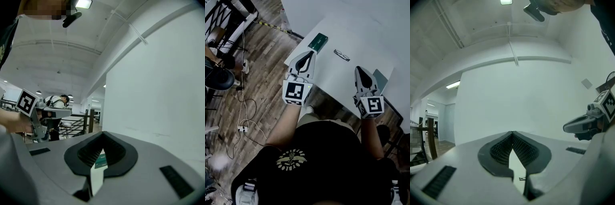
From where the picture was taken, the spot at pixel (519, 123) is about 63 centimetres away.
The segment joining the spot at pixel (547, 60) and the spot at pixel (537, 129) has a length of 117 centimetres.
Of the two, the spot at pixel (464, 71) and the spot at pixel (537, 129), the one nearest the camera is the spot at pixel (537, 129).
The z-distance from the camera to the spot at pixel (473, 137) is 59 centimetres.
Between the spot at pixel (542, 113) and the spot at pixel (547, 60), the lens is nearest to the spot at pixel (542, 113).
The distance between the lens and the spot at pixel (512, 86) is 75 centimetres.
